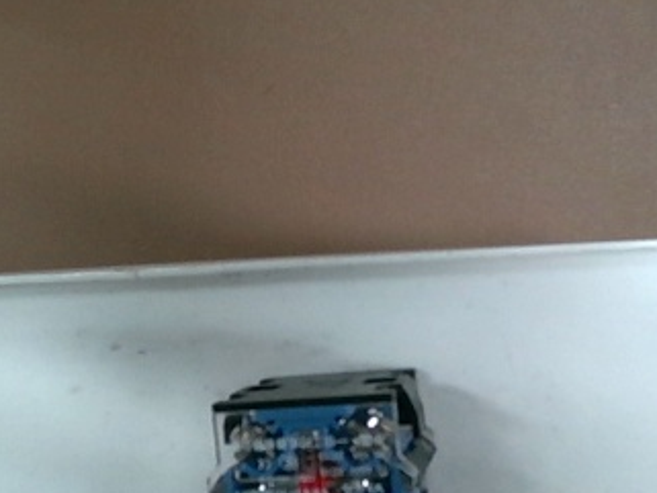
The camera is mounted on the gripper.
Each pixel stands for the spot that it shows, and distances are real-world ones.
Q1. Point (181, 154) is how far from point (590, 148)? Answer in a sentence.
A1. My estimate is 15.4 cm.

Q2. Compute the depth of point (242, 41) in camera coordinates. Tell me briefly.
A2. 30.7 cm from the camera.

Q3. Tell me the distance between the camera and point (181, 154). Answer in a sentence.
A3. It's 31.6 cm away.

Q4. Estimate the real-world distance between point (283, 25) and point (580, 404). Tell me briefly.
A4. 18.3 cm or so.

Q5. Could you estimate how far point (328, 352) is from the camera? Tell me briefly.
A5. About 20.6 cm from the camera.

Q6. I'm trying to figure out how much farther back point (13, 219) is than point (590, 148). Any idea? Tell me briefly.
A6. Approximately 5.1 cm.

Q7. How far does the camera sit from point (283, 25)? Answer in a sentence.
A7. The depth is 30.3 cm.

